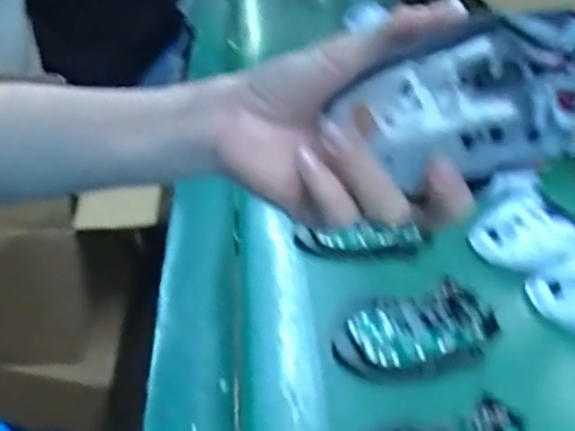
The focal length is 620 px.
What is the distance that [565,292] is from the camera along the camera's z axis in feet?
1.49

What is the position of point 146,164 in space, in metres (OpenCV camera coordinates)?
(-0.074, -0.027, 0.324)

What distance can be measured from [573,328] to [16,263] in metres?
0.58

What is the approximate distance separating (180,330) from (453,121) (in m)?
0.21

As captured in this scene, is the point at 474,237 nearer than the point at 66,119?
No

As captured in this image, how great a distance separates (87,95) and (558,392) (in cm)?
33.6

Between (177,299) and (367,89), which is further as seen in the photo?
(177,299)

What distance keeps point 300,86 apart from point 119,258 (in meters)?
0.83

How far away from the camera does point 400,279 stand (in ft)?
1.48

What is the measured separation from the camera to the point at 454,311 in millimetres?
426

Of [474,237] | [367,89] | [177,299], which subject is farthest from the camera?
[474,237]

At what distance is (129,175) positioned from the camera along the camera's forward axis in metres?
0.33

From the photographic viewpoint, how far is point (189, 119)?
0.30 m

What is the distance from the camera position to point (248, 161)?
0.932 feet

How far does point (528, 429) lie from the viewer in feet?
1.13

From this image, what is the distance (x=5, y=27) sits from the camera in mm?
1911

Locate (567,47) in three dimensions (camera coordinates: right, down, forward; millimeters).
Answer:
(96, -57, 211)

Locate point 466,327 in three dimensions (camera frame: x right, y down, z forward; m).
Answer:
(0.120, 0.076, 0.418)

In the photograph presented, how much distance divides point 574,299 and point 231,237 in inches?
10.23

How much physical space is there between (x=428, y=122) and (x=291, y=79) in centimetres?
6.6

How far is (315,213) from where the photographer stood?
0.28 meters

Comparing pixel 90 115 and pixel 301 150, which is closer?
pixel 301 150

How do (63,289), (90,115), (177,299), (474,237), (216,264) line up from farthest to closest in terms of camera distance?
(63,289) > (474,237) > (216,264) > (177,299) > (90,115)
